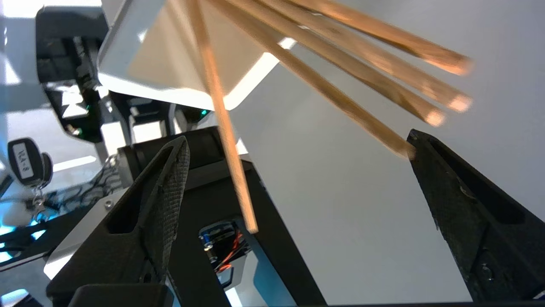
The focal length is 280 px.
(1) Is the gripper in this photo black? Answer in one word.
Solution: Yes
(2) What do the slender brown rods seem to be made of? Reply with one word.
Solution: Wood
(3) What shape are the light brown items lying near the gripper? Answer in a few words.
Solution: long, thin sticks
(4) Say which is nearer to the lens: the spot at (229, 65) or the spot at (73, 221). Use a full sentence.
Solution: Comparing the spot at (229, 65) with the spot at (73, 221), the nearer to the camera is the spot at (229, 65).
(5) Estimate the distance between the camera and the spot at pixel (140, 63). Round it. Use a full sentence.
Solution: The camera's distance to the spot at pixel (140, 63) comes out to 0.12 m.
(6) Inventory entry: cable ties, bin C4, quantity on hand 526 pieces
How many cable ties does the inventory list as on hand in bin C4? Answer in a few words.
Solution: 526 pieces
